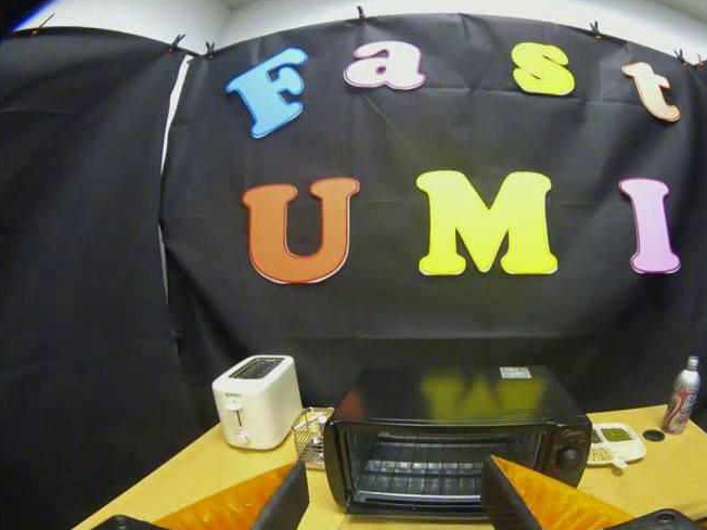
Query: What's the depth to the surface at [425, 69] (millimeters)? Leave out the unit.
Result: 826
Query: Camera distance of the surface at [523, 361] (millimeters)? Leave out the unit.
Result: 708
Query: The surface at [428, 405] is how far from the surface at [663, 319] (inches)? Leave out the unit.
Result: 29.0
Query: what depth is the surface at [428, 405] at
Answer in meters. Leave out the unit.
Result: 0.390
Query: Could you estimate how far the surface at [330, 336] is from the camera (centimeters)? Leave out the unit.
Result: 82.3
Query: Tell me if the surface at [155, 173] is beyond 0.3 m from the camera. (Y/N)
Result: Y
